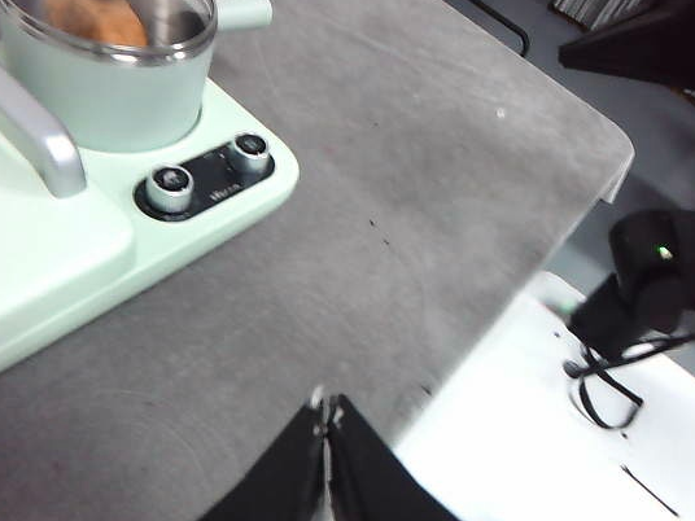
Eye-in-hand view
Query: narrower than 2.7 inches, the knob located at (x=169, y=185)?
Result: yes
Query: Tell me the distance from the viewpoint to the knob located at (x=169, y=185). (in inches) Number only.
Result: 17.7
